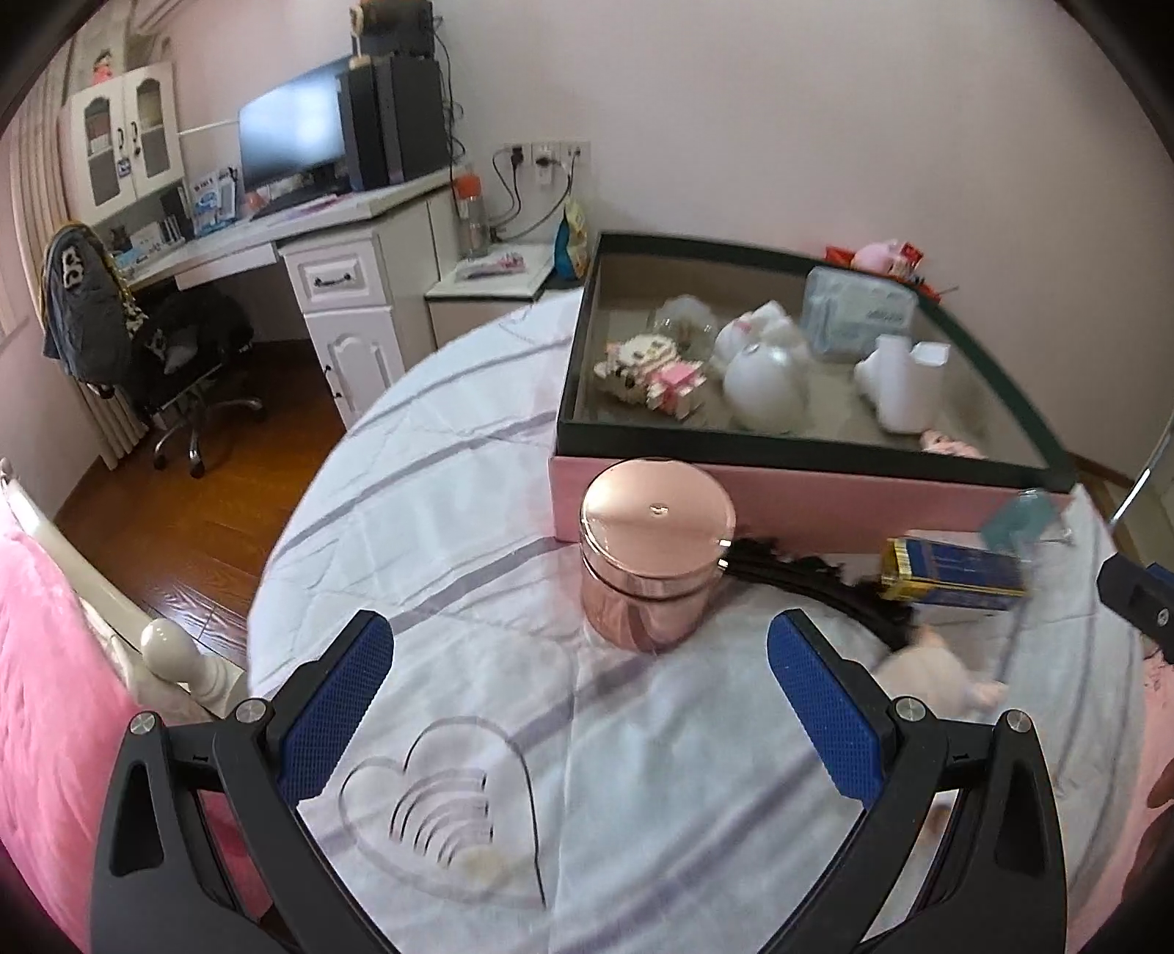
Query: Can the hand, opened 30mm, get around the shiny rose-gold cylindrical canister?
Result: No
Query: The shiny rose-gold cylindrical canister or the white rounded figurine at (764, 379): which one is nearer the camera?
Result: The shiny rose-gold cylindrical canister
